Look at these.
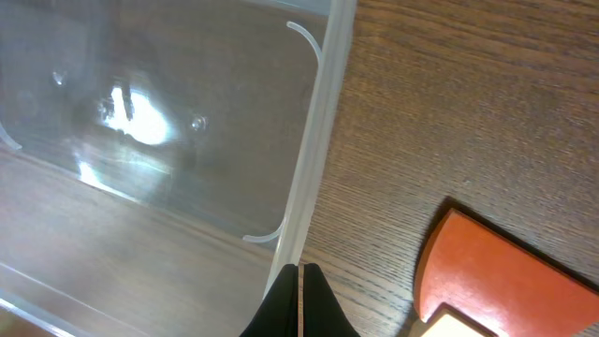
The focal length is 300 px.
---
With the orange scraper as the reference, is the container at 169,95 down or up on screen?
up
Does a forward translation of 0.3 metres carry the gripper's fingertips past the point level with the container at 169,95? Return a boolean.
True
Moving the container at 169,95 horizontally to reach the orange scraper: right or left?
right
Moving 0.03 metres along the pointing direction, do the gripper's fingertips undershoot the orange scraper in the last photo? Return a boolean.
True
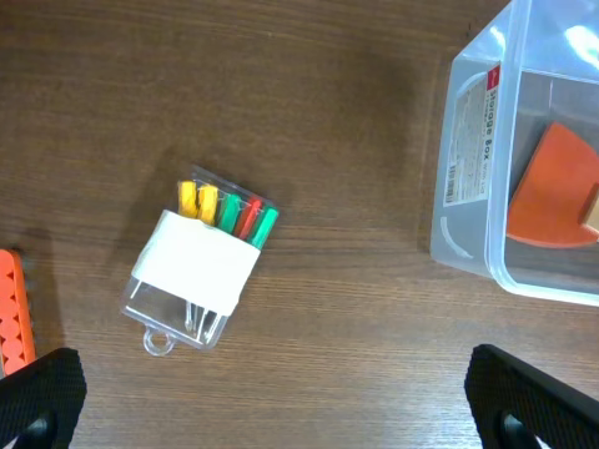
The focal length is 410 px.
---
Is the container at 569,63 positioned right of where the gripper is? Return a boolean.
True
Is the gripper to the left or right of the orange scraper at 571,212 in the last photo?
left
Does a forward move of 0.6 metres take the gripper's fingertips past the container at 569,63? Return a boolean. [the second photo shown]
True
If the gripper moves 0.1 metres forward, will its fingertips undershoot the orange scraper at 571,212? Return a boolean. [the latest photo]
True
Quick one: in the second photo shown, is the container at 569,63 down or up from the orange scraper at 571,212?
up
